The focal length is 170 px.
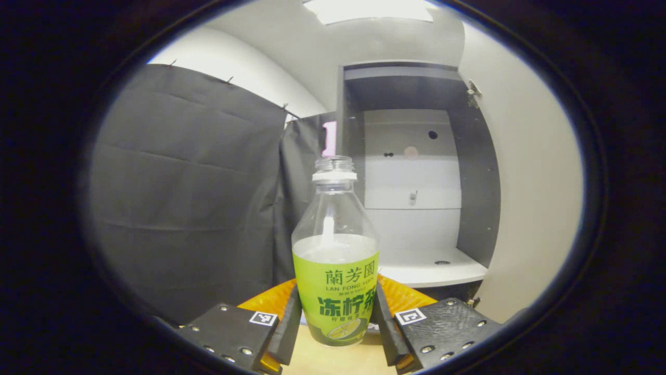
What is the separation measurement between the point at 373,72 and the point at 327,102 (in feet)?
10.657

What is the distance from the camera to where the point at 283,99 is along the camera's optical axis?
6.728ft

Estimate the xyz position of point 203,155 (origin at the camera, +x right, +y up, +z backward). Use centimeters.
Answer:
(-77.4, 23.4, -76.4)

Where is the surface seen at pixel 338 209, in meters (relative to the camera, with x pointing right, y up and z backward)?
(0.004, -0.014, -0.105)

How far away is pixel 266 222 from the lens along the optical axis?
1.086 metres

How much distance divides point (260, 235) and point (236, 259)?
0.268m

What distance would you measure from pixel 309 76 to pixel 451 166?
2.947m

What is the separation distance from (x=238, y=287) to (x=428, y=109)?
1.611 metres

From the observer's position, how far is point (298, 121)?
57.10 inches

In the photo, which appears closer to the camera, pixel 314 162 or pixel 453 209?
pixel 453 209

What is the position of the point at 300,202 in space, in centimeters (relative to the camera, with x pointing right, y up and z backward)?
(-22.0, -10.4, -113.7)

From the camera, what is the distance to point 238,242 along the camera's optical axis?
90.2cm

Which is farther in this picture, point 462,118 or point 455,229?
point 455,229

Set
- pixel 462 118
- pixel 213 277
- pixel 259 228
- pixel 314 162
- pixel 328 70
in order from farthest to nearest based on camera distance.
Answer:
pixel 328 70
pixel 314 162
pixel 259 228
pixel 213 277
pixel 462 118

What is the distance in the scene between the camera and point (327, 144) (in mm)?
1264

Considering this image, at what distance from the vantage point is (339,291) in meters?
0.085

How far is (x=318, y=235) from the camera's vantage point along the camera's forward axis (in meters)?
0.098

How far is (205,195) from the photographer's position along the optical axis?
0.768 m

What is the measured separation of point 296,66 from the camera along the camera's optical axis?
2014 mm

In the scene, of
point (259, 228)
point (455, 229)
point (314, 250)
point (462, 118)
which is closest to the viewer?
point (314, 250)

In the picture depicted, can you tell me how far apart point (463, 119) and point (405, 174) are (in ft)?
1.165

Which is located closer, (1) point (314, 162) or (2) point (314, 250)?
(2) point (314, 250)

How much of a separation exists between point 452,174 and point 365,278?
2.177 ft
